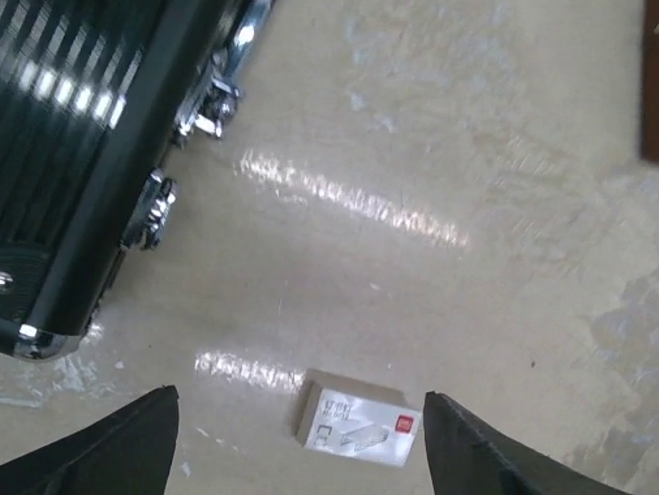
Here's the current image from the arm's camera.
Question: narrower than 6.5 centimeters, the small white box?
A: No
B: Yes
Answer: B

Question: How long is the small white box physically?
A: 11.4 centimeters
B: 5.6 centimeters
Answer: B

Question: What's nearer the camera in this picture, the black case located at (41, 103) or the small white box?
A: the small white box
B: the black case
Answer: B

